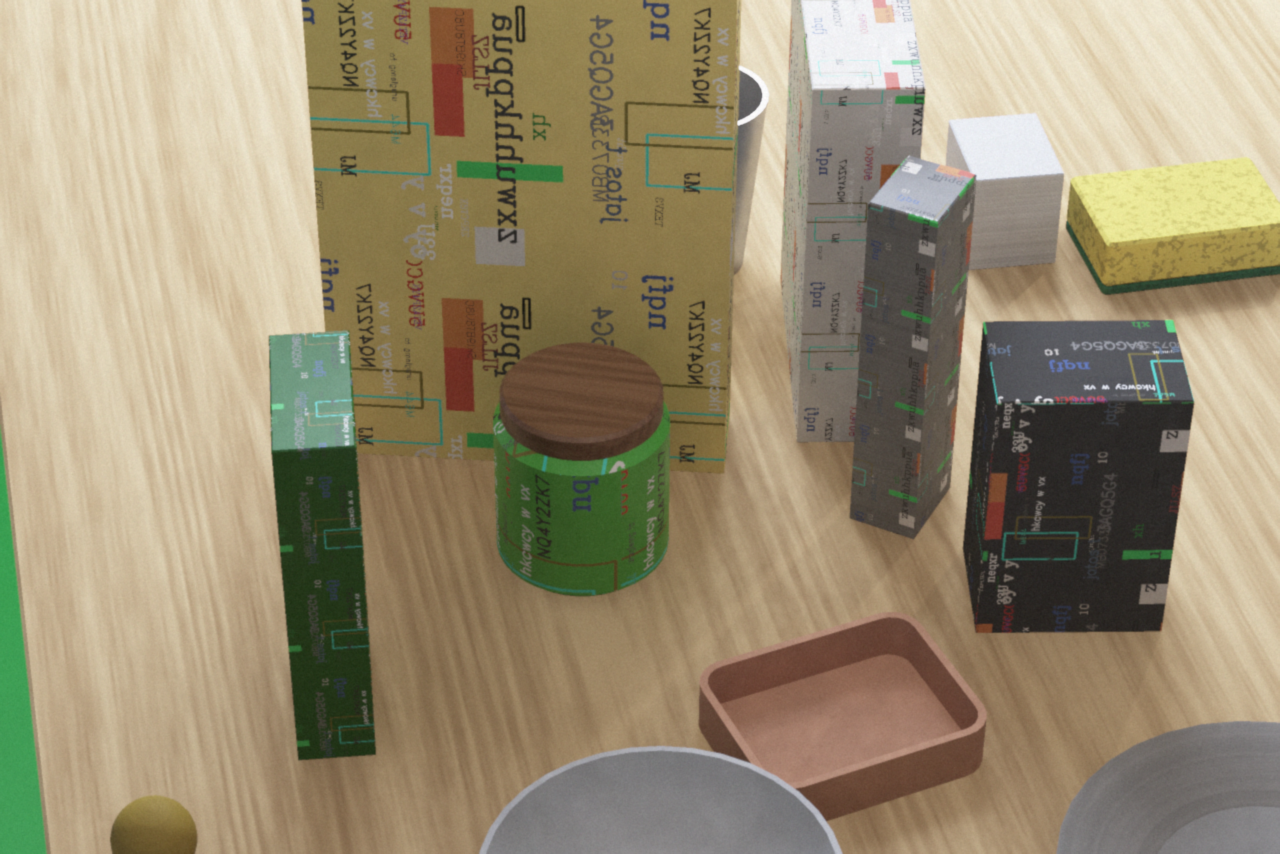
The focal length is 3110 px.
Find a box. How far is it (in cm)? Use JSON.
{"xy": [1075, 475], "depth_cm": 151.3}
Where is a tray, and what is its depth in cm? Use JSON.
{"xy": [847, 713], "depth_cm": 152.6}
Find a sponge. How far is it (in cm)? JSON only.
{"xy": [1175, 225], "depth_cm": 180.1}
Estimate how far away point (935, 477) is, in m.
1.636
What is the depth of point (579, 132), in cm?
155.0
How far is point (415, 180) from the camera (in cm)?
157.5
